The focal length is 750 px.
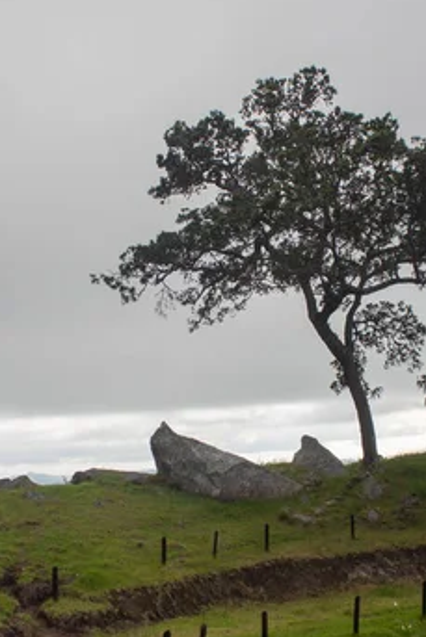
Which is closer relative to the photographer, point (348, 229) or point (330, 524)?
point (330, 524)

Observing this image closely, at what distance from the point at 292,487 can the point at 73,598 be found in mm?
19817

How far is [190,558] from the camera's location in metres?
36.4

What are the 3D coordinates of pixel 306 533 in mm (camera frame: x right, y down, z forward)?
(5184, 12023, 40857)

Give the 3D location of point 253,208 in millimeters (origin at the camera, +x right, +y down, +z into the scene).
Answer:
(2532, -6708, 46000)

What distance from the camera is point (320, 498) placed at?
150 feet

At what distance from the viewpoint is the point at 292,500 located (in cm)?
4584

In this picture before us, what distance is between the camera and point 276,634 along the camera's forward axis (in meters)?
26.2

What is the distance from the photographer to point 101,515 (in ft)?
137

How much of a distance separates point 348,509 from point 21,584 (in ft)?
67.5

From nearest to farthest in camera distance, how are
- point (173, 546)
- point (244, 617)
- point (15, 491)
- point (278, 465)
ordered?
point (244, 617)
point (173, 546)
point (15, 491)
point (278, 465)

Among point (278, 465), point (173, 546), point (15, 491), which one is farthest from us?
point (278, 465)

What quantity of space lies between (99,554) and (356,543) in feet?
44.9

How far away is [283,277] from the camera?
48691 millimetres

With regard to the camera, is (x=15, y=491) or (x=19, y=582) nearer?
(x=19, y=582)

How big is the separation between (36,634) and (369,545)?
62.3 feet

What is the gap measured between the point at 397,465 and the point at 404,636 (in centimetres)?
2502

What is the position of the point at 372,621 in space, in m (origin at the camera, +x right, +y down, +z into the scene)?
(6.23, 11.80, 28.31)

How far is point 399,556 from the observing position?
38.1 m

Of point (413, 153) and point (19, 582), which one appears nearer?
point (19, 582)

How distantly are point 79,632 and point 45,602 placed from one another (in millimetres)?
2596

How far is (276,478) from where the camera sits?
4742 centimetres

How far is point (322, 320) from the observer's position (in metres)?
52.9
